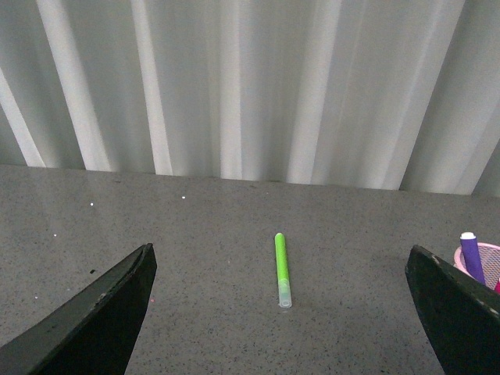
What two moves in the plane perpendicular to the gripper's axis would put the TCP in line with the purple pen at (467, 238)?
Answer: Right by 242 millimetres, down by 154 millimetres
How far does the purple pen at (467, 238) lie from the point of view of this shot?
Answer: About 355 millimetres
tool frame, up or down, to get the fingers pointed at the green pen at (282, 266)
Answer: Down
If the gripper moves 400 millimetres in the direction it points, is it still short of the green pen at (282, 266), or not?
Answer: No
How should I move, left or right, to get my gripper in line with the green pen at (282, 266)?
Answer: Right
